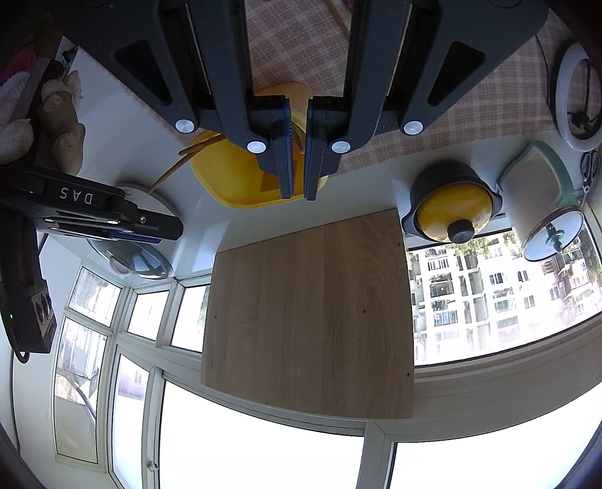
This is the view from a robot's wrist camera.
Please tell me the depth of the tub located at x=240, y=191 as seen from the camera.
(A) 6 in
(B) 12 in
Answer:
(B)
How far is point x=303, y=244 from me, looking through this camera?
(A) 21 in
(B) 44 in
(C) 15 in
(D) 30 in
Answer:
(A)
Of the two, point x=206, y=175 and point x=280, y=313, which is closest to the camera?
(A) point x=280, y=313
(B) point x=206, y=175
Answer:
(B)
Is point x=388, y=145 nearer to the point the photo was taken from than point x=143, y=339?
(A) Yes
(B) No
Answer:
(A)
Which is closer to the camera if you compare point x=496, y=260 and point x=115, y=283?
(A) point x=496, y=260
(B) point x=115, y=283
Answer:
(A)
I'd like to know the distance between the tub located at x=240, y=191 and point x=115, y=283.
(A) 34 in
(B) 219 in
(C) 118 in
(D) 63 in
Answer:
(D)
